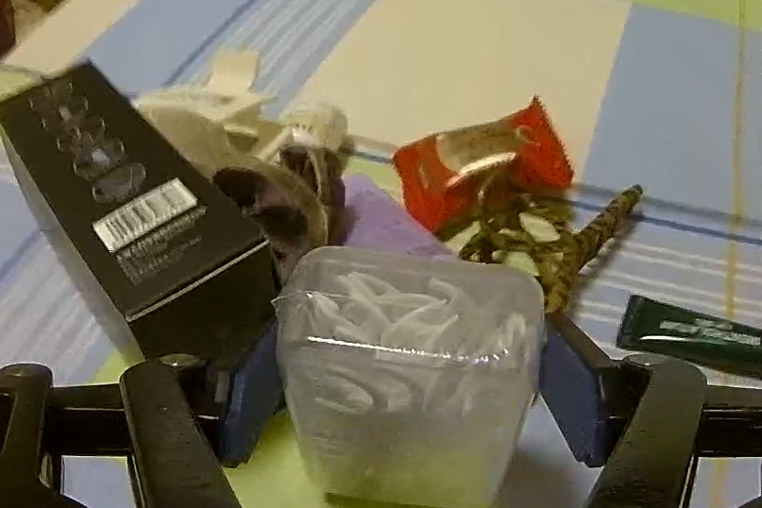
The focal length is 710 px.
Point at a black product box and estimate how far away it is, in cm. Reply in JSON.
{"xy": [163, 257], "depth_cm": 16.9}
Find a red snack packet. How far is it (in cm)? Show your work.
Pixel: (441, 172)
Endpoints: (403, 194), (559, 140)
Size in the image = sqrt((559 - 403)^2 + (194 - 140)^2) = 165 px
Physical size: about 6.8 cm
Distance = focal length * physical size / size in the image = 710 * 6.8 / 165 = 29.3 cm
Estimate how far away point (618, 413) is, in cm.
9.2
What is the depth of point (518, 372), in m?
0.123
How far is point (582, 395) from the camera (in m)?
0.102
